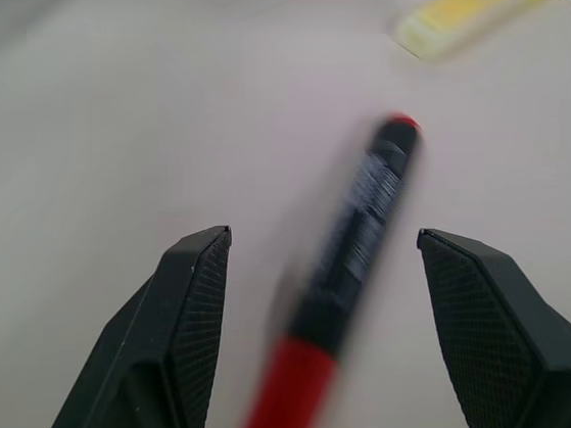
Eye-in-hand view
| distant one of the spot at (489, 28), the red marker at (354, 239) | the spot at (489, 28) |
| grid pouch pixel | can't see any grid pouch |
